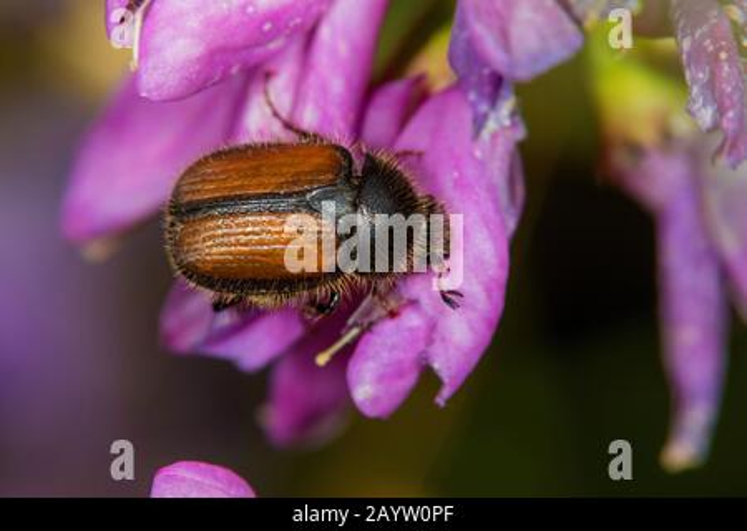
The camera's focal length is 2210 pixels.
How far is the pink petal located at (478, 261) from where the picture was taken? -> Roughly 2.8 in.
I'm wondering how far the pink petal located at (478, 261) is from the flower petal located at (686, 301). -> Roughly 0.7 in.
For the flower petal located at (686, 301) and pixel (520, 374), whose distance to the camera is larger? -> Pixel (520, 374).
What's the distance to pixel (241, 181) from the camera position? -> Roughly 2.8 in.
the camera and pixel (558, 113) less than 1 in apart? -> Nope.
